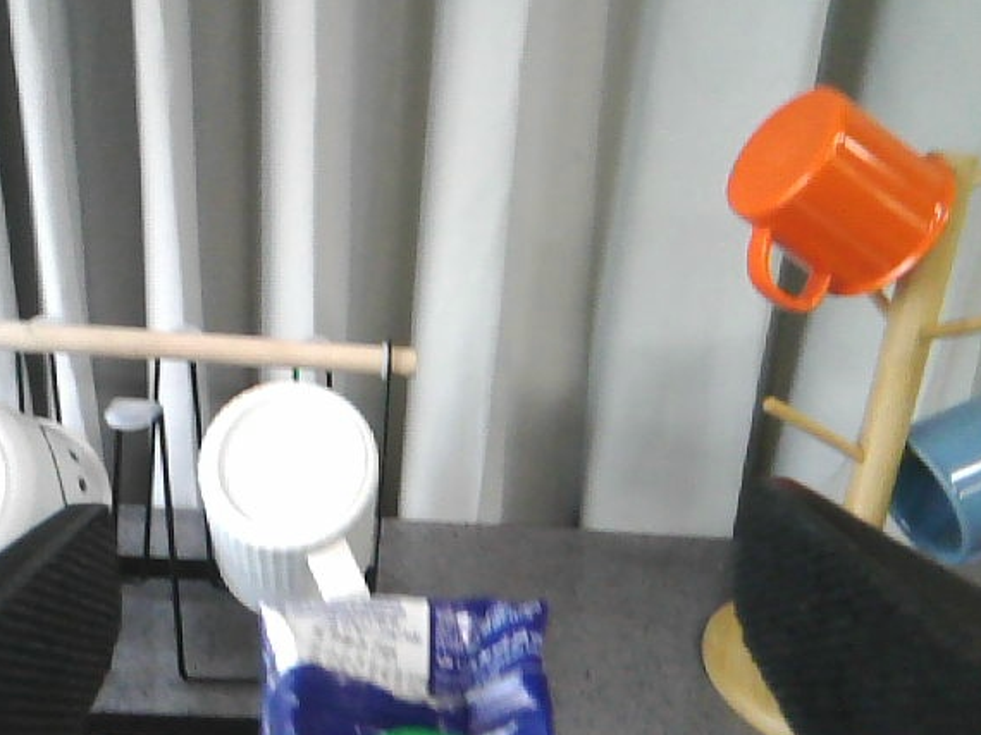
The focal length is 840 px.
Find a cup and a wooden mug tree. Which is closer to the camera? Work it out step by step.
Cup: pixel (830, 190), depth ≈ 34.7 cm
Wooden mug tree: pixel (914, 307), depth ≈ 39.9 cm
Compare the depths: 34.7 < 39.9
Answer: cup
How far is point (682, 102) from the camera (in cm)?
50.8
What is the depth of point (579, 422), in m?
0.612
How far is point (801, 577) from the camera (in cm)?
8.6
